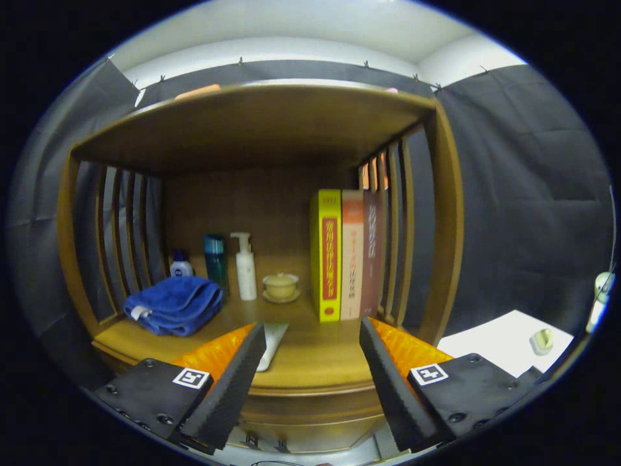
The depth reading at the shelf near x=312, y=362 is 24.4 centimeters.
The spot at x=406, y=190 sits 29.2 centimeters from the camera.
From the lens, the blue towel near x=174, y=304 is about 30.2 centimeters away.
